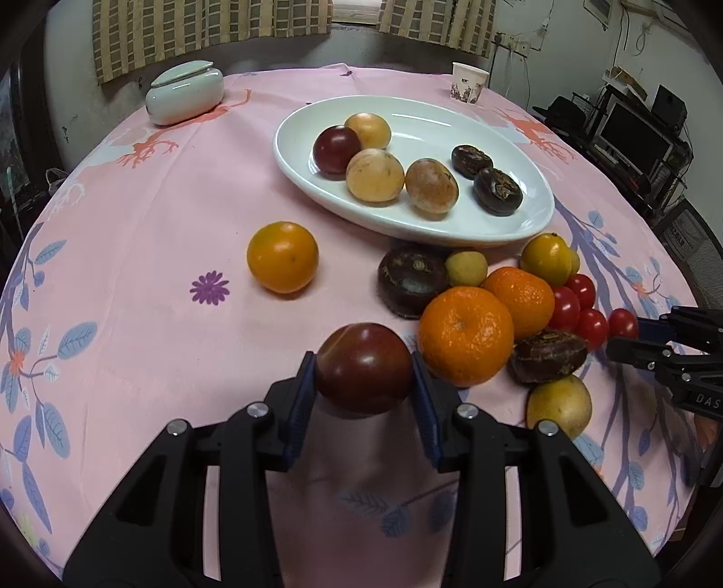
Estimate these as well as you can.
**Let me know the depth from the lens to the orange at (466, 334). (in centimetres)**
10.8 cm

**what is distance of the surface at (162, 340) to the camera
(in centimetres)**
12.2 cm

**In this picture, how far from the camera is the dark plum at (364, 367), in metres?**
0.093 m

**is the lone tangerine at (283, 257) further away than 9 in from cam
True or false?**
false

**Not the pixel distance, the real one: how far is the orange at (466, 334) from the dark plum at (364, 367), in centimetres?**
4.5 cm

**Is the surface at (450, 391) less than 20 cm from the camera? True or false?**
true

